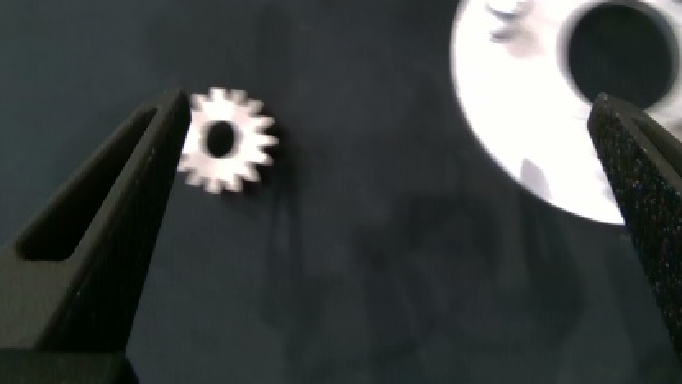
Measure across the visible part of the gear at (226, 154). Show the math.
Real span ≈ 4.0 cm
Edges: (220, 191), (238, 90)
Span in the image = √((238 − 220)² + (191 − 90)²) = 103 px
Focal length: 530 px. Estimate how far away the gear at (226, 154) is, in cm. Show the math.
Distance = focal length × real span ÷ span in the image = 530 × 4.0 ÷ 103 = 20.6 cm
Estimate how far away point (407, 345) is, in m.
0.216
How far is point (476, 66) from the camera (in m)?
0.226
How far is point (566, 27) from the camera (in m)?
0.228
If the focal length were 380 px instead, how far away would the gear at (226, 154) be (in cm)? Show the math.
Distance = focal length × real span ÷ span in the image = 380 × 4.0 ÷ 103 = 14.8 cm
